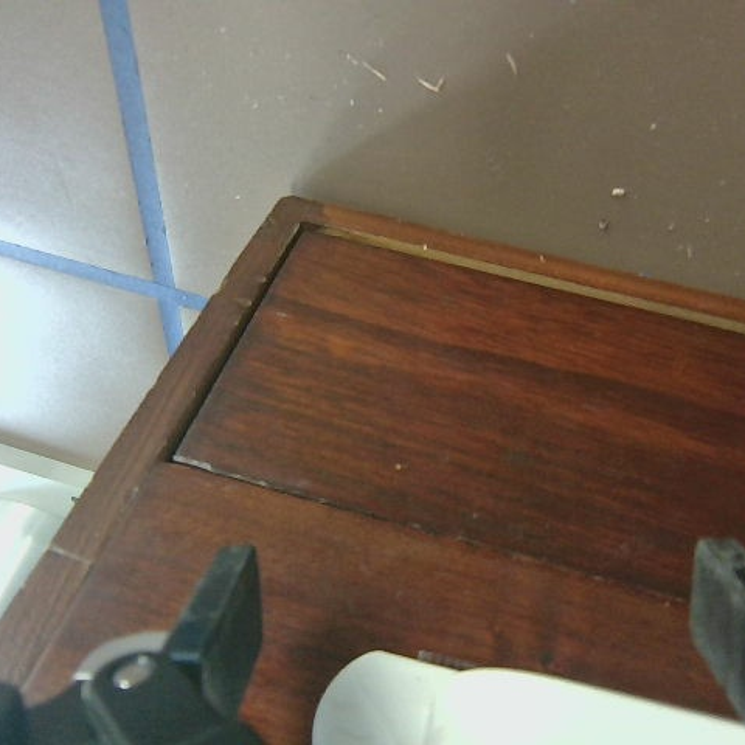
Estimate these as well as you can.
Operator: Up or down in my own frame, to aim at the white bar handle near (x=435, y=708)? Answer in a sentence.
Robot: Judging by the wrist camera, the tool tip reaches alignment with the white bar handle near (x=435, y=708) by moving down.
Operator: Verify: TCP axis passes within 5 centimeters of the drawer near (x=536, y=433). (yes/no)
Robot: yes
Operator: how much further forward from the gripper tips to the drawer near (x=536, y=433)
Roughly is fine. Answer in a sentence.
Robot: Measured along the approach axis, the fingertips are short of the drawer near (x=536, y=433) by 5 centimeters.
